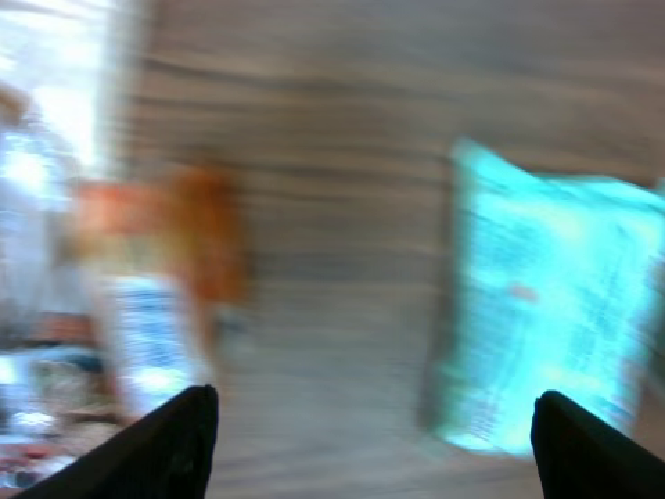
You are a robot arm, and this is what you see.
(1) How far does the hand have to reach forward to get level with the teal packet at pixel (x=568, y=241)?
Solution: ~8.9 centimeters
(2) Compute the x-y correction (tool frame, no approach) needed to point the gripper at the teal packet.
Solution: 7.4 centimeters right, 0.1 centimeters up
